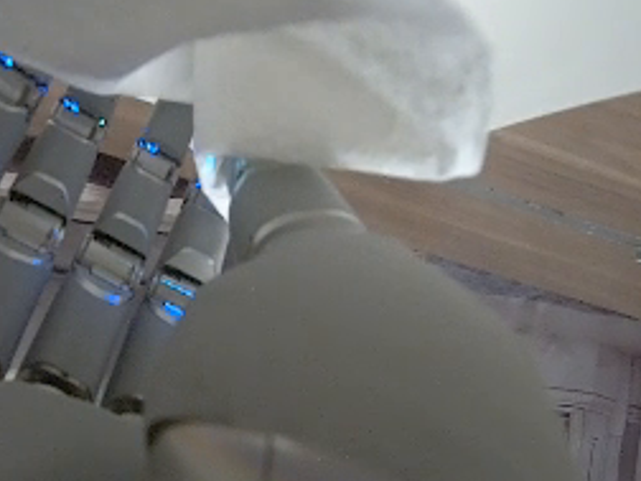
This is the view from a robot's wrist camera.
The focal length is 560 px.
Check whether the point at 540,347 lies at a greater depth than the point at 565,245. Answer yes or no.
Yes
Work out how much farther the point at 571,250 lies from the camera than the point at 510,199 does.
111 mm
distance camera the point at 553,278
620 mm
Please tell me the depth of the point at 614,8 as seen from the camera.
127 mm
